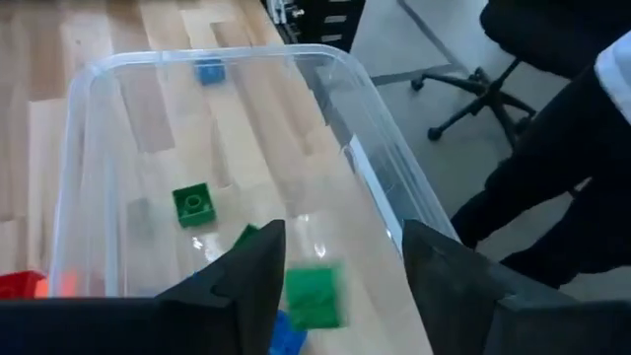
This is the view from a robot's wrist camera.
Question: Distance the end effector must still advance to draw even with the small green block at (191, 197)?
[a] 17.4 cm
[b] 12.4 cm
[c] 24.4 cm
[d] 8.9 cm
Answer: [a] 17.4 cm

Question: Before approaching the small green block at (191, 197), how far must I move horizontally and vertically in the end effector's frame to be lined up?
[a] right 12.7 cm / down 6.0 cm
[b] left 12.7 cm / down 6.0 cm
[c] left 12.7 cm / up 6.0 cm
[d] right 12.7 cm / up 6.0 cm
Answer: [b] left 12.7 cm / down 6.0 cm

